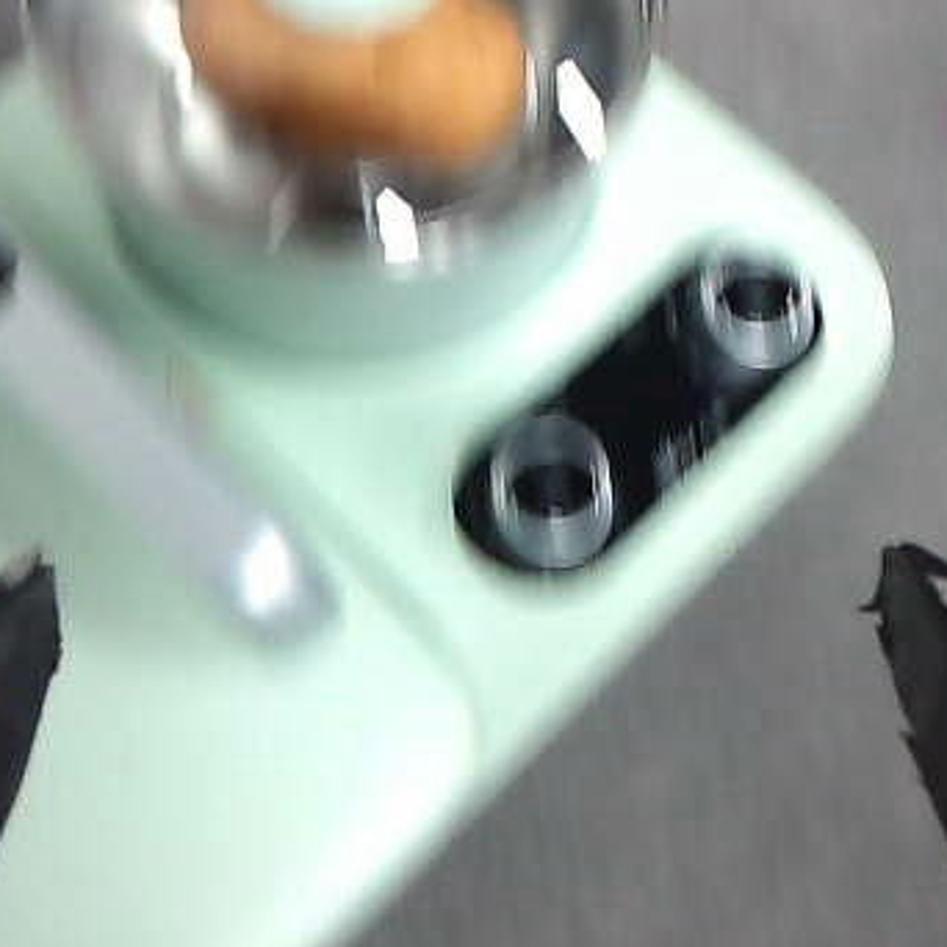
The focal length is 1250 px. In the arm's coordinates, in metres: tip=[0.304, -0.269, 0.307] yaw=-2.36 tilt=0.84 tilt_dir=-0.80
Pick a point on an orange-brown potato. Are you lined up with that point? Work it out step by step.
Orange-brown potato: pixel (355, 67)
Spot straight below the gripper: (466, 799)
Gap right in the image: about -0.028 m
Gap up in the image: about 0.162 m
Image right, in the arm's axes = (cos(yaw), sin(yaw)) = (cos(-2.36), sin(-2.36)) = (-0.710, -0.704)
Image up, in the arm's axes = (-sin(yaw), cos(yaw)) = (0.704, -0.710)
Move = gap right * image right + gap up * image up = -0.028 * (-0.710, -0.704) + 0.162 * (0.704, -0.710) = (0.134, -0.095) m
Target = tip + move = (0.304, -0.269) + (0.134, -0.095) = (0.438, -0.364) m
Length of the move = sqrt(0.134^2 + (-0.095)^2) = 0.164 m
Lined up (within 0.02 m)? 0.164 >= 0.02, so no
